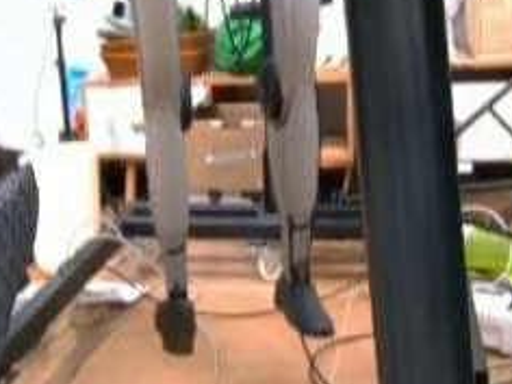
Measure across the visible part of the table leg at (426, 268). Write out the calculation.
Physical span ≈ 4.4 cm
Edges: (370, 273), (463, 265)
Span in pixels = √((463 − 370)² + (273 − 265)²) = 93 px
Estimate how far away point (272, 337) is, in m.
1.73
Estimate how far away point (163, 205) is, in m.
1.29
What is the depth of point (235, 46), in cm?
238.2
